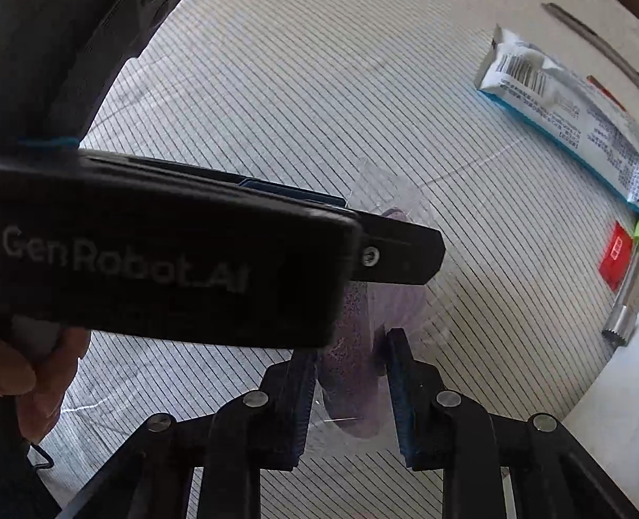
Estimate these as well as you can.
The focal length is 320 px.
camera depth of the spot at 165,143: 0.189 m
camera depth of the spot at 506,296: 0.173 m
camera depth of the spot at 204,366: 0.173 m
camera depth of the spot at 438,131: 0.187 m
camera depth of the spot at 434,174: 0.183 m
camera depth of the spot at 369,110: 0.189 m
